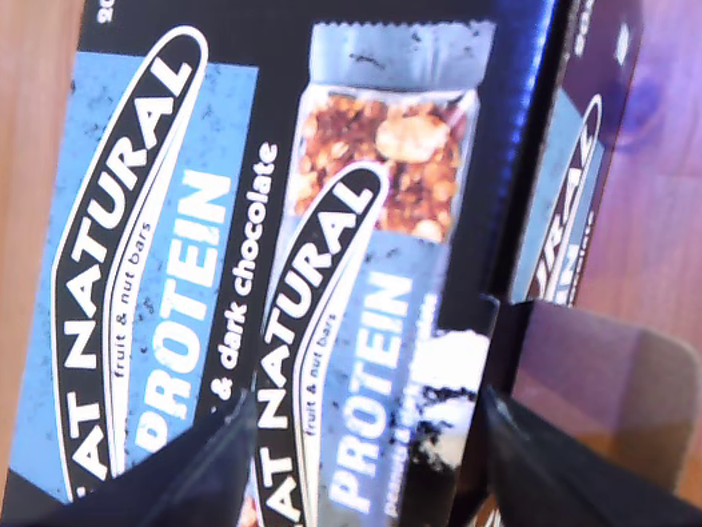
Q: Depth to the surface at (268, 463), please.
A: 145 mm
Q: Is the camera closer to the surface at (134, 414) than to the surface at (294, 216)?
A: No
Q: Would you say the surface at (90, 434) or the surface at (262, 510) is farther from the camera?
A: The surface at (90, 434)
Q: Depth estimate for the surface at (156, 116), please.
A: 165 mm
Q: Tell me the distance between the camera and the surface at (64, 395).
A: 181 mm
